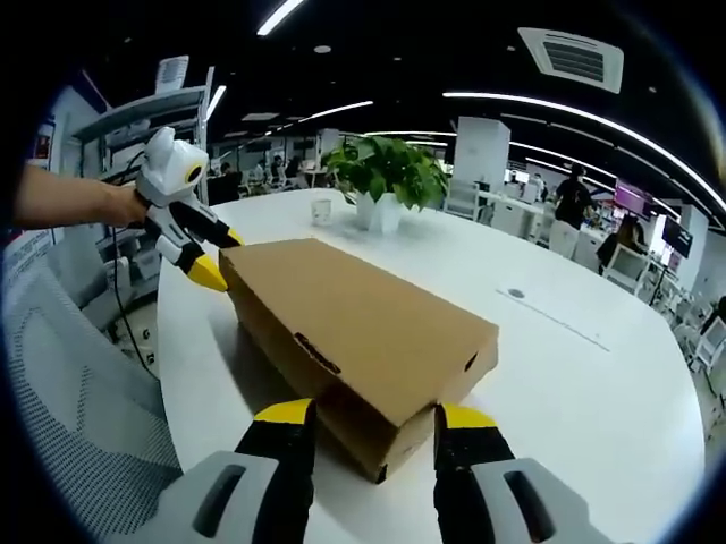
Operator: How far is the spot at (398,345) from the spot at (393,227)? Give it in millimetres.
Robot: 652 mm
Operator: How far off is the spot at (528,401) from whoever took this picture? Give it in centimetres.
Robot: 22.0 cm
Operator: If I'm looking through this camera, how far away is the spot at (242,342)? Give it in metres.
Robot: 0.280 m
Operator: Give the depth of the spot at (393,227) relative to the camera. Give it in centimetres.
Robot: 73.8 cm
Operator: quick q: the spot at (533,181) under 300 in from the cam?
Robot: yes
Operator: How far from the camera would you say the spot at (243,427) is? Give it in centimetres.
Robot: 17.9 cm
